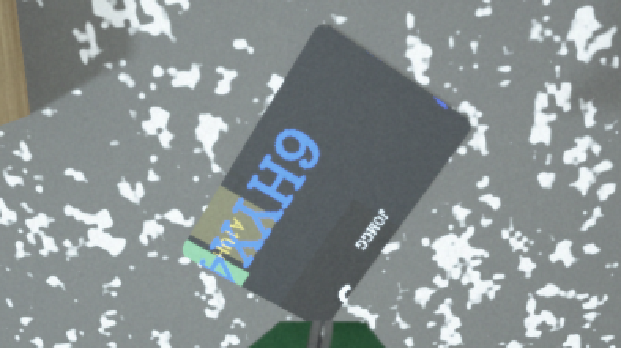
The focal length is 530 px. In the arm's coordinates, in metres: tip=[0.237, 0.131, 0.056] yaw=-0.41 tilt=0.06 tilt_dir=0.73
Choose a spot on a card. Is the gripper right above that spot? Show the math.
Card: at (325, 178)
Where the gripper would land: (340, 197)
Offset right in the picture ≈ -0.005 m
Offset up in the picture ≈ 0.006 m
Picture right, in the arm's axes = (cos(yaw), sin(yaw)) = (cos(-0.41), sin(-0.41)) = (0.917, -0.399)
Picture up, in the arm's axes = (-sin(yaw), cos(yaw)) = (0.399, 0.917)
Move = offset right · picture right + offset up · picture up = -0.005 · (0.917, -0.399) + 0.006 · (0.399, 0.917) = (-0.002, 0.007) m
New position = tip + move = (0.237, 0.131) + (-0.002, 0.007) = (0.235, 0.138) m
Distance to move = √((-0.002)² + 0.007²) = 0.007 m
Lined up (within 0.02 m)? 0.007 < 0.02, so yes
